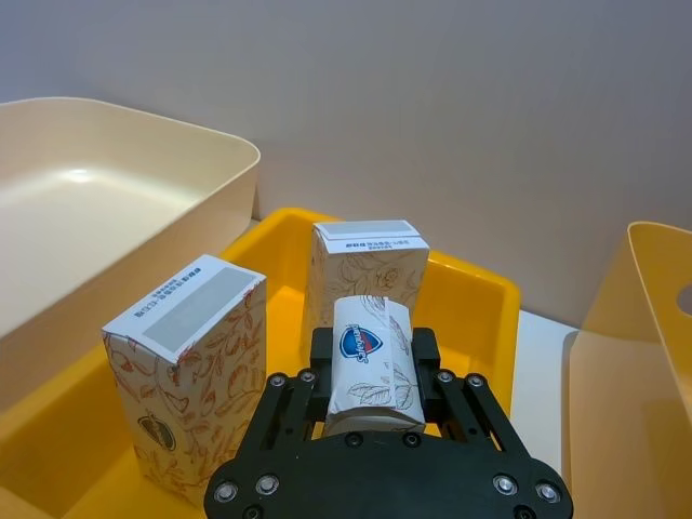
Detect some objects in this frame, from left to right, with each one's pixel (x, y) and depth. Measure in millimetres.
- yellow plastic bin: [66, 451]; 175 mm
- beige plastic bin: [100, 202]; 416 mm
- floral cardboard box: [187, 360]; 151 mm
- floral cardboard box: [388, 258]; 231 mm
- yellow plastic bin: [630, 360]; 203 mm

